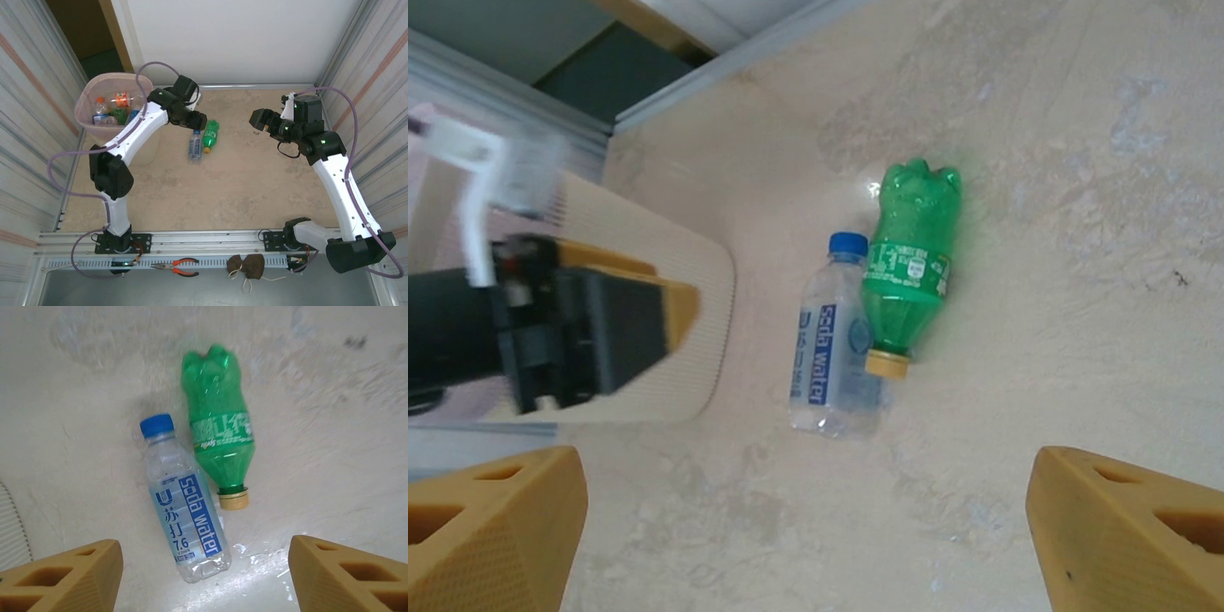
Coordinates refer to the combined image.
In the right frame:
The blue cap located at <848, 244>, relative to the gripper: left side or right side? right
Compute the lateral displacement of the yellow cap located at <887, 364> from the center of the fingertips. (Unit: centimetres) right by 5.7 cm
